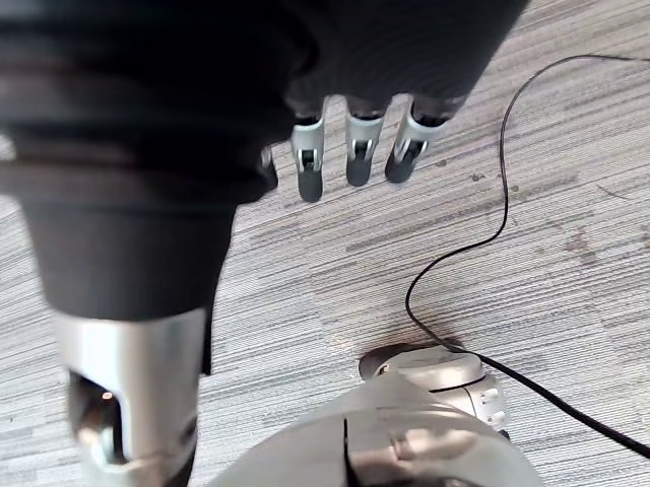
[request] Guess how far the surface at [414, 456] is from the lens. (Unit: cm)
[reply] 12.1 centimeters
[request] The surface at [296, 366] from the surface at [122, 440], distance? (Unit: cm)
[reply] 56.0 centimeters
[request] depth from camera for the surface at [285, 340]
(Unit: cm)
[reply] 63.0 centimeters
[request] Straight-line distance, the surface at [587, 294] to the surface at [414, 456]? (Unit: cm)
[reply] 52.7 centimeters
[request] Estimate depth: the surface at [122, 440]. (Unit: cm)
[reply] 8.0 centimeters
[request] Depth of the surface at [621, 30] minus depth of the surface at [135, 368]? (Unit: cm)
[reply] 47.2 centimeters
